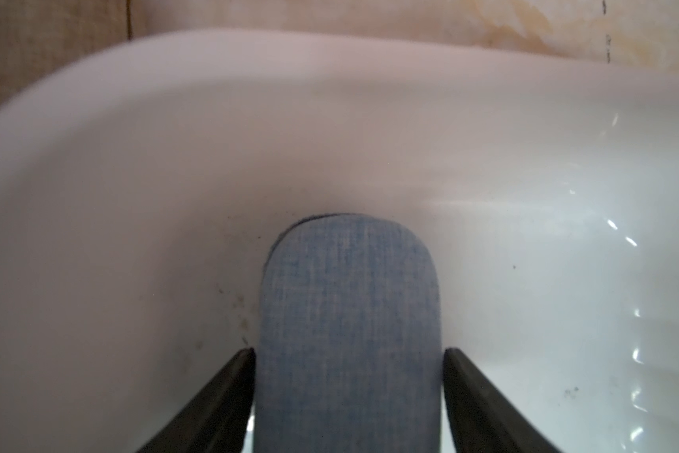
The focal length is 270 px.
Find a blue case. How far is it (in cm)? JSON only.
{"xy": [349, 307], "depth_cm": 8.1}
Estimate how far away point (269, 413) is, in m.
0.07
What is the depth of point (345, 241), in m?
0.09
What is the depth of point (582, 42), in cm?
14.1
